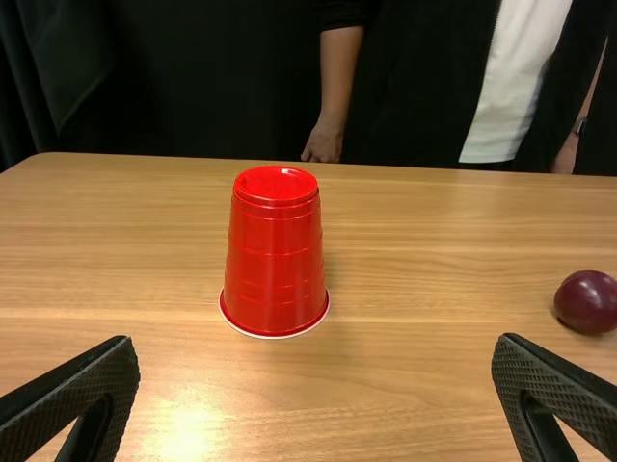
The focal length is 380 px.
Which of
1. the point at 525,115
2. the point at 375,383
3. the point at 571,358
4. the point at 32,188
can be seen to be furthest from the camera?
the point at 525,115

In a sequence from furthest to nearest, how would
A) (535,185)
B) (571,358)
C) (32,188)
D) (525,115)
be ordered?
(525,115), (535,185), (32,188), (571,358)

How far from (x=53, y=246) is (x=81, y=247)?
0.028m

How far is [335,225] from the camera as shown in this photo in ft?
1.476

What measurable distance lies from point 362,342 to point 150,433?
0.158 metres

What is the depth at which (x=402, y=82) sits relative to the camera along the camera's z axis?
0.604m

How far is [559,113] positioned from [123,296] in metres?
0.719

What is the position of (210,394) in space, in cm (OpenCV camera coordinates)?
(-6.7, 11.0, 25.0)

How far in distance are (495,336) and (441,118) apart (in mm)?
438

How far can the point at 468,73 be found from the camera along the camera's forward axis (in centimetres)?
60.8

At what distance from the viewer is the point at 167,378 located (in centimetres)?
25.7

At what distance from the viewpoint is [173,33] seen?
1.878 feet

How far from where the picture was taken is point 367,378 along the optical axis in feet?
0.878

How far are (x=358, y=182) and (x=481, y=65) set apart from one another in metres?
0.287

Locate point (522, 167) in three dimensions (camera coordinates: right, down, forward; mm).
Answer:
(396, -116, 705)

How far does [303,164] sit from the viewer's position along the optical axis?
0.613 metres

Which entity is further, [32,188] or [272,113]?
[272,113]

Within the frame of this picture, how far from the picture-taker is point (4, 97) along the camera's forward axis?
0.581 metres

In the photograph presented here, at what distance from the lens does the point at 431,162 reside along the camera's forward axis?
681 millimetres

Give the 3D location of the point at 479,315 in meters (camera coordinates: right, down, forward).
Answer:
(0.147, 0.076, 0.330)

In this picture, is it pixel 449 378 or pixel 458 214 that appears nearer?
pixel 449 378

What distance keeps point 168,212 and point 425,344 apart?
0.325 m

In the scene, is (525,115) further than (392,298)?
Yes
